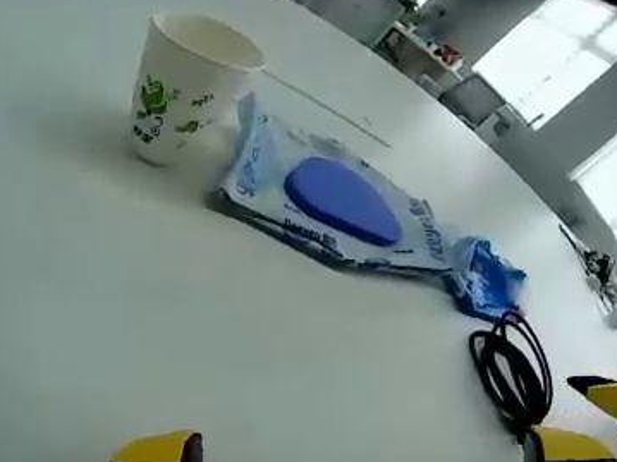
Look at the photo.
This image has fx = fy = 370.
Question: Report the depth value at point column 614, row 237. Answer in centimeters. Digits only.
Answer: 174.4

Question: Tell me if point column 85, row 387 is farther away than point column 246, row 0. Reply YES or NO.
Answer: NO

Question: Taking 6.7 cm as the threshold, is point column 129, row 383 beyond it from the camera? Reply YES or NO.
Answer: YES

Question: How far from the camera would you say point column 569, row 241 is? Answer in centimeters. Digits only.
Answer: 109.2

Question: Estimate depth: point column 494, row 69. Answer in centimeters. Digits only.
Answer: 351.6

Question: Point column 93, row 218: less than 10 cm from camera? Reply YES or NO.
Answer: NO

